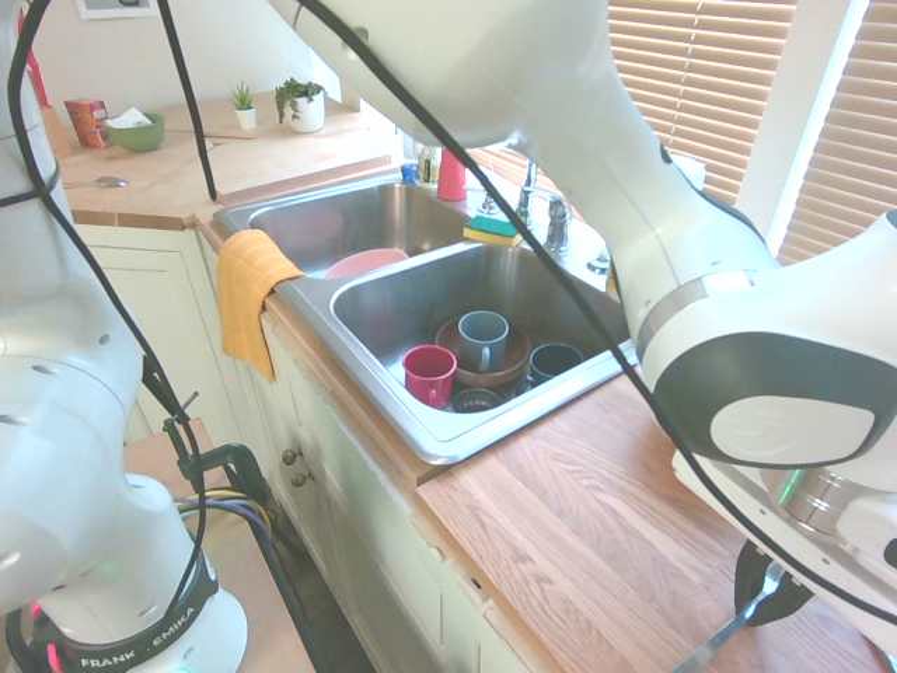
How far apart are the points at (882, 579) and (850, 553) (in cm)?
1.9
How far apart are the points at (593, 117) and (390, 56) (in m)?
0.143
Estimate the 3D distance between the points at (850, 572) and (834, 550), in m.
0.014
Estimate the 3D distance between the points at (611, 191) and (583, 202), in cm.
1.7
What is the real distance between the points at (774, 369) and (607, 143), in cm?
14.7
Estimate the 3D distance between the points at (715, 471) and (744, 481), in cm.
2.2
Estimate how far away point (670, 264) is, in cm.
32.0
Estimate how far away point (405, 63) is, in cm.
18.9
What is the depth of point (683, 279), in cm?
30.2
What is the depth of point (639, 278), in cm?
34.0
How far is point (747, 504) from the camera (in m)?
0.397
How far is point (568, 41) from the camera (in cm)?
19.7
